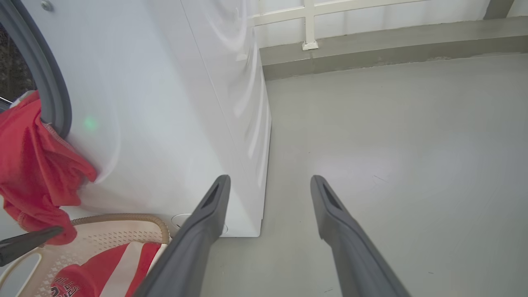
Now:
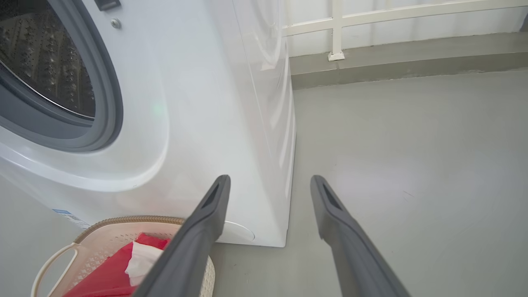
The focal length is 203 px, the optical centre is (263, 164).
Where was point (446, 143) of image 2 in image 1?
[415, 128]
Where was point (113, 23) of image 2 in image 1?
[43, 5]
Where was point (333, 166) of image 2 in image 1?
[308, 155]
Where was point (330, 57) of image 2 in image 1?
[304, 47]
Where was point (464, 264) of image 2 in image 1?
[430, 242]
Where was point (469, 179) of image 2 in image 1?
[435, 162]
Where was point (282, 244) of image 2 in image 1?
[256, 234]
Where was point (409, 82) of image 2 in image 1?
[381, 70]
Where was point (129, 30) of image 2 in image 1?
[62, 13]
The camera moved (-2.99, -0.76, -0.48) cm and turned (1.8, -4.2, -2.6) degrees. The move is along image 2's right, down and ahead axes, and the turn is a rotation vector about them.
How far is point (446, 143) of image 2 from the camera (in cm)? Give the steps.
Same point in image 1: (415, 128)
Lens distortion: too large to triangulate
Depth by eye ~ 59.1 cm
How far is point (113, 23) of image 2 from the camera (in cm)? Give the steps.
Same point in image 1: (43, 5)
Lens distortion: too large to triangulate
Depth by eye ~ 17.8 cm
